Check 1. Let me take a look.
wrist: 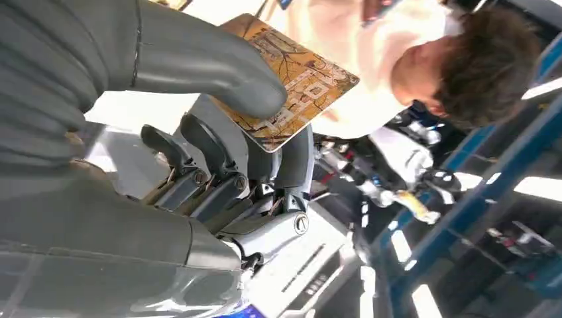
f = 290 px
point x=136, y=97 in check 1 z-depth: 0.47 m
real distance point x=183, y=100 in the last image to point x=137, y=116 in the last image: 0.12 m
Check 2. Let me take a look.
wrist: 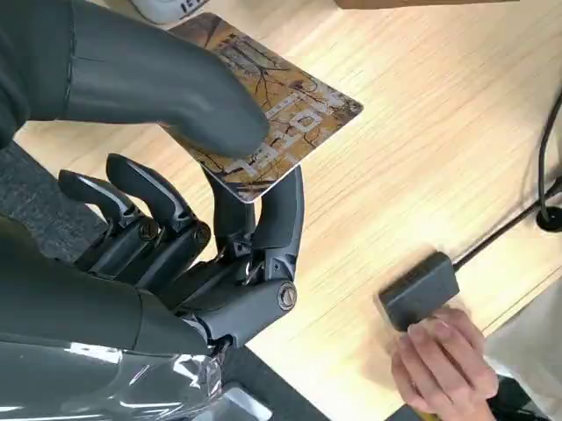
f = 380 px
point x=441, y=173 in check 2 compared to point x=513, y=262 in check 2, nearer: point x=441, y=173 in check 2
